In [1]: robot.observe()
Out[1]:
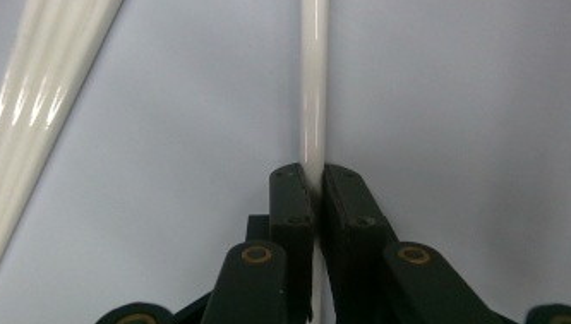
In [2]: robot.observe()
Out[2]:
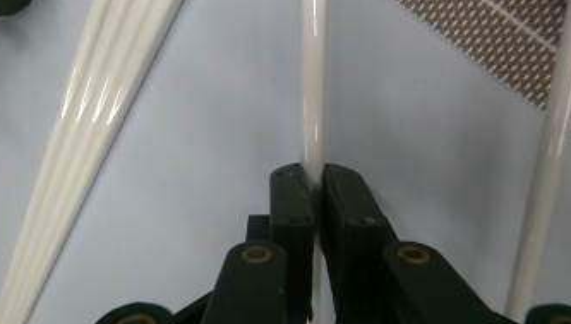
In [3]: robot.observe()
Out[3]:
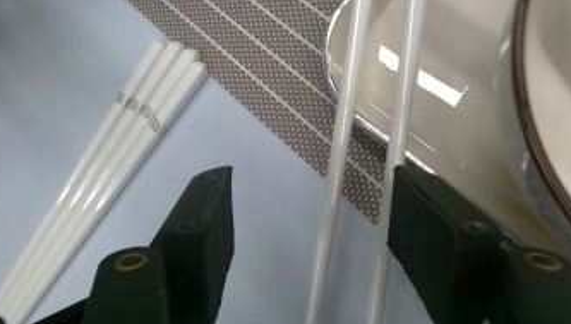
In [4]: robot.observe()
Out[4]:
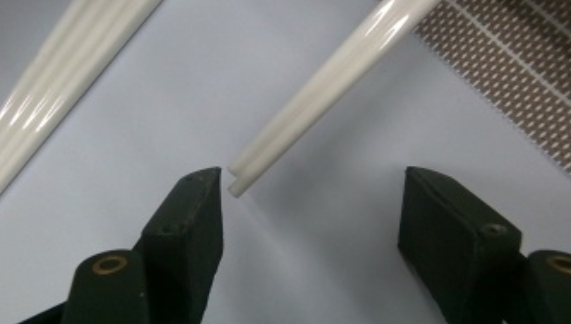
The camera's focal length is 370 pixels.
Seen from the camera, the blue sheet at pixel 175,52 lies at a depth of 13.4 cm.
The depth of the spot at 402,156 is 10.9 cm.
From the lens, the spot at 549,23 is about 10.0 cm away.
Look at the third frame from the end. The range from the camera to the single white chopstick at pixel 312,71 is 8.6 cm.
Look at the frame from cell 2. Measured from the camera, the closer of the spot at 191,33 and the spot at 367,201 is the spot at 367,201.
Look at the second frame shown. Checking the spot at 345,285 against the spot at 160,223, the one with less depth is the spot at 345,285.
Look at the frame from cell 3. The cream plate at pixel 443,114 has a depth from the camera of 13.6 cm.
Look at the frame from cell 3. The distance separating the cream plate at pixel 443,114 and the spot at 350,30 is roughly 4.7 cm.
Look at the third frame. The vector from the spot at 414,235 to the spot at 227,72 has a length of 11.6 cm.
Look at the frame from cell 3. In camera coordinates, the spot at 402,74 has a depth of 14.0 cm.
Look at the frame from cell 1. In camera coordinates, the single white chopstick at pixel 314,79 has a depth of 10.2 cm.
